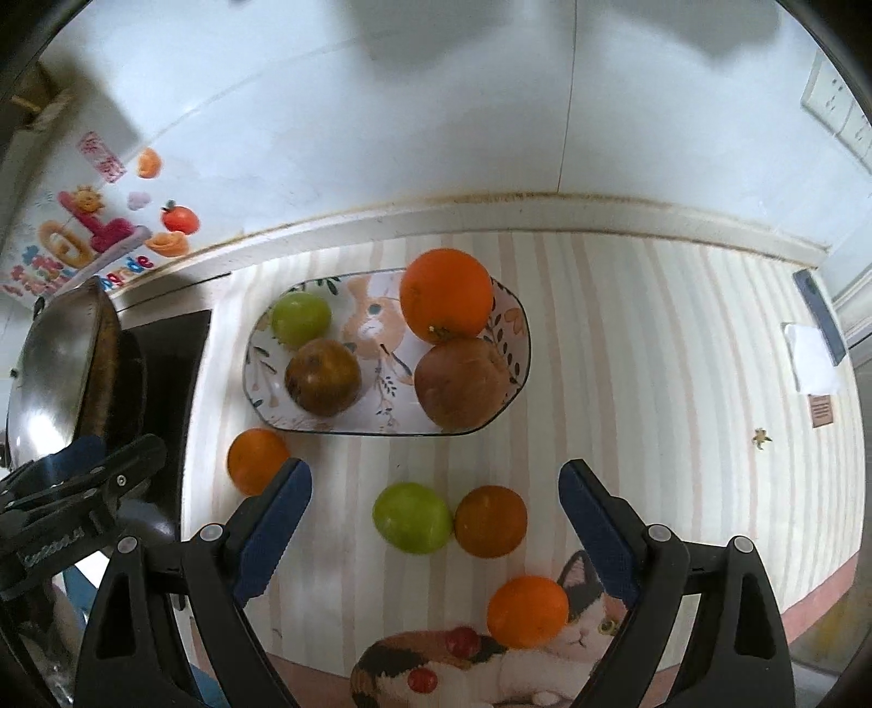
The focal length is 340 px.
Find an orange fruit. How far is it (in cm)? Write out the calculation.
Location: (446, 295)
Endpoints: (400, 302), (491, 287)
Apparent size = √((491 − 400)² + (302 − 287)²) = 92 px
True size ≈ 7.0 cm
Distance = focal length × true size / apparent size = 340 × 7.0 / 92 = 25.9 cm
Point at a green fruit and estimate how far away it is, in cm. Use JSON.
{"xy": [410, 514], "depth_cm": 21.6}
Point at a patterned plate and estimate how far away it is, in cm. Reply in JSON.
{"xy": [368, 323], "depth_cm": 31.9}
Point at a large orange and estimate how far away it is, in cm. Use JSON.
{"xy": [259, 453], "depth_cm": 25.3}
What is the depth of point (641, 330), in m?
0.284
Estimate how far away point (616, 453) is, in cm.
25.1
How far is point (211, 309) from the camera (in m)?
0.376
